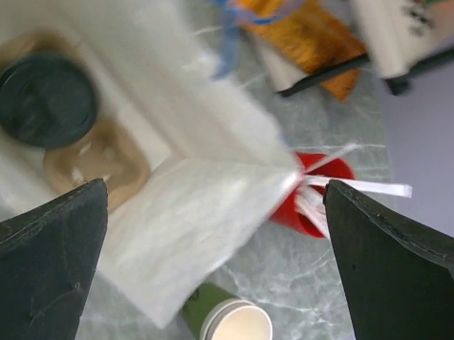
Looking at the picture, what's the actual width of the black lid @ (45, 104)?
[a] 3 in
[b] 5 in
a
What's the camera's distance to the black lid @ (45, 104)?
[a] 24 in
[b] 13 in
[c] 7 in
b
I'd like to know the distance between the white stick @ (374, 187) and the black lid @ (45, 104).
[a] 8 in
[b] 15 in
b
